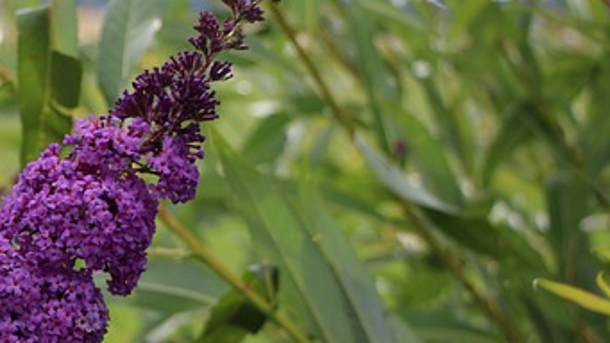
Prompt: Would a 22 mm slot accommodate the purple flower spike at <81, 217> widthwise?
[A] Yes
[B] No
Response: [B] No

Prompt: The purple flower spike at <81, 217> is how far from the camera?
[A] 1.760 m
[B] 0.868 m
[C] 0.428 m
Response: [C] 0.428 m

